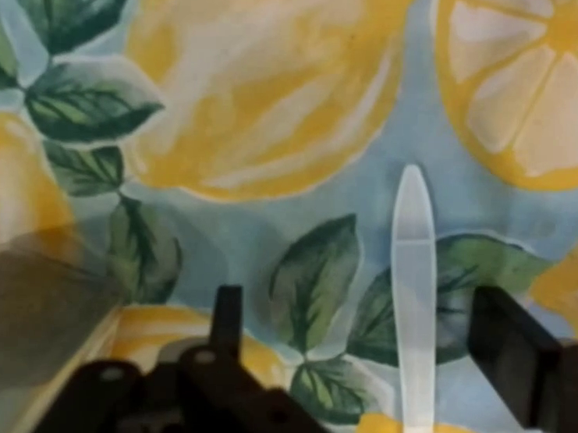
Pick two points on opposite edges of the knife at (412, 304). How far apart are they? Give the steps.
Real size ≈ 1.2 cm
Edge pixels: (393, 304), (436, 304)
Size in pixels = 436 − 393 = 43 px
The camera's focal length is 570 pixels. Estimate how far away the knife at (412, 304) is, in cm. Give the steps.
Depth = focal length × real size / size in pixels = 570 × 1.2 / 43 = 15.9 cm
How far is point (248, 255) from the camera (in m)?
0.164
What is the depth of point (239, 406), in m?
0.096
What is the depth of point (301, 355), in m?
0.171
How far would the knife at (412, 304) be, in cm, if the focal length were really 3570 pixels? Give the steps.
Depth = focal length × real size / size in pixels = 3570 × 1.2 / 43 = 99.6 cm
